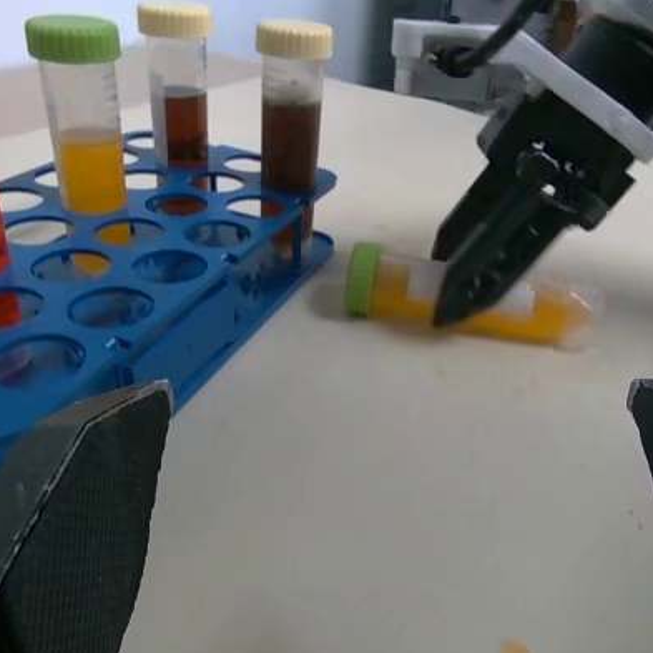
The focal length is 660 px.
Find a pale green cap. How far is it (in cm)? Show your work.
Position in the image: (364, 260)
Opposite edges: (353, 315), (368, 243)
Size in pixels = √((368 - 353)² + (315 - 243)²) = 74 px
True size ≈ 3.4 cm
Distance = focal length × true size / size in pixels = 660 × 3.4 / 74 = 30.3 cm
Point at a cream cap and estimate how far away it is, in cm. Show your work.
Position in the image: (279, 37)
Opposite edges: (256, 39), (331, 39)
Size in pixels = 331 - 256 = 75 px
True size ≈ 3.3 cm
Distance = focal length × true size / size in pixels = 660 × 3.3 / 75 = 29.0 cm
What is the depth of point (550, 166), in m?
0.254
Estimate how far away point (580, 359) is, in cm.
29.3
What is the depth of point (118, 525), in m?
0.080
